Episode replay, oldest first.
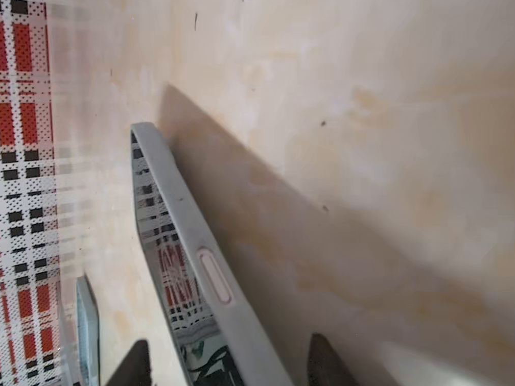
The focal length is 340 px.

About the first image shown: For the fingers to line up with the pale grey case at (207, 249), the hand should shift 0.5 cm to the left.
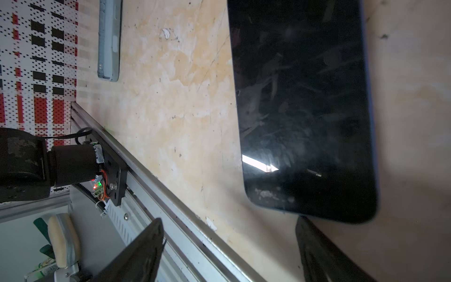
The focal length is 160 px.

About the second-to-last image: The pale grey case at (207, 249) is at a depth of 10.9 cm.
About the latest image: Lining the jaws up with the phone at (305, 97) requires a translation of 4.3 cm to the right and 6.7 cm up.
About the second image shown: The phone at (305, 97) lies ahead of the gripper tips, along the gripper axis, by 2.4 cm.
